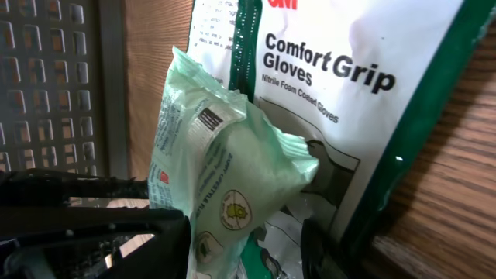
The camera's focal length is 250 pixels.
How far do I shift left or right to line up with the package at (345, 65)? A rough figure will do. 0.03 m right
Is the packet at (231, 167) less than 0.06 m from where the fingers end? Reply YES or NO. YES
